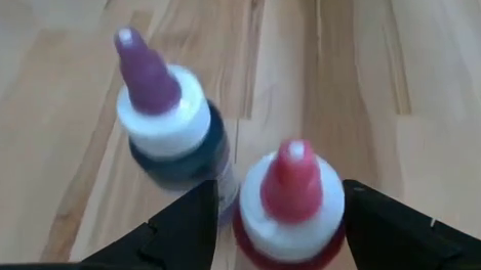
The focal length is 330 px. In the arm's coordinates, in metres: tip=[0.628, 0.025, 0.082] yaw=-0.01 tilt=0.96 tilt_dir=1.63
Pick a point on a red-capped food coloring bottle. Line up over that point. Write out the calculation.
Red-capped food coloring bottle: at (289, 207)
Spot straight below the gripper: (282, 252)
Error right in the picture ≈ 0.002 m
Error up in the picture ≈ -0.014 m (measured parallel to the ground, though from here the point appears above the landing spot)
Picture right, in the arm's axes = (cos(yaw), sin(yaw)) = (cos(-0.01), sin(-0.01)) = (1.000, -0.010)
Picture up, in the arm's axes = (-sin(yaw), cos(yaw)) = (0.010, 1.000)
Move = error right × picture right + error up × picture up = 0.002 × (1.000, -0.010) + (-0.014) × (0.010, 1.000) = (0.002, -0.014) m
New position = tip + move = (0.628, 0.025) + (0.002, -0.014) = (0.630, 0.011) m
Distance to move = √(0.002² + (-0.014)²) = 0.014 m
Lined up before moving (within 0.02 m)? 0.014 < 0.02, so yes
